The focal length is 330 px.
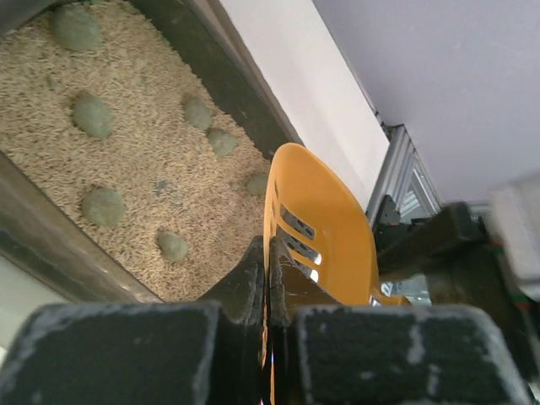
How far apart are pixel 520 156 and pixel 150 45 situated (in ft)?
2.544

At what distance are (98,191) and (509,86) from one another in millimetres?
723

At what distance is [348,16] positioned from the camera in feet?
2.111

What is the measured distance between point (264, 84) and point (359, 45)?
0.452 m

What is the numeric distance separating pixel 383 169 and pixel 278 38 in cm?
35.4

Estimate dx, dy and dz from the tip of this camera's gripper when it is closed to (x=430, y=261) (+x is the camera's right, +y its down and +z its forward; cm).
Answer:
(9.3, 1.5, 3.8)

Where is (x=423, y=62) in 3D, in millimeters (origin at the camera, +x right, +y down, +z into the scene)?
(302, -283, 654)

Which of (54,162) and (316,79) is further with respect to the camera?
(316,79)

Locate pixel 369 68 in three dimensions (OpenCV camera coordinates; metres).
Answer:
(0.209, -0.291, 0.708)

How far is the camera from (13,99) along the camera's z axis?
22.6cm

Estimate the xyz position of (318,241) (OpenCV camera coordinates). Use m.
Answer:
(0.027, 0.023, 0.194)

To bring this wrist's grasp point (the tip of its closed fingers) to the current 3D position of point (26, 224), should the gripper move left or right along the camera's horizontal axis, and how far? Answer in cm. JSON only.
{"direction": "left", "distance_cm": 13.5}

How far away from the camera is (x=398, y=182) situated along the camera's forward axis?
72.6cm

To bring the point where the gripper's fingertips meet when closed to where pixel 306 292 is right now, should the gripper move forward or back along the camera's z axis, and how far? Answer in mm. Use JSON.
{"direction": "back", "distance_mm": 65}

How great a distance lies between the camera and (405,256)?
0.197 metres

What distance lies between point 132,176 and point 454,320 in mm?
309

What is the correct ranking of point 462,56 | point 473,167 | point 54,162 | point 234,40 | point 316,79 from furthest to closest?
point 473,167
point 462,56
point 316,79
point 234,40
point 54,162

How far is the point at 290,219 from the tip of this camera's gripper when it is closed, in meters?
0.033

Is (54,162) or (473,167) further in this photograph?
(473,167)

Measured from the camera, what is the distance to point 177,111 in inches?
13.39

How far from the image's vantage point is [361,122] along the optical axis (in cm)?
64.7

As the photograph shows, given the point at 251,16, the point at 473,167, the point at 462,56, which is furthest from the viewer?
the point at 473,167

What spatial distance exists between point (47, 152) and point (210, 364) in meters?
0.265

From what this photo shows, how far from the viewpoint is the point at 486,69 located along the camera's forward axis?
615mm

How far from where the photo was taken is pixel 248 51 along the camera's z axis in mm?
305

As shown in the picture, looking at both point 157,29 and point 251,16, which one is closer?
point 157,29

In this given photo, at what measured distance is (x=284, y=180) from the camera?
171 millimetres
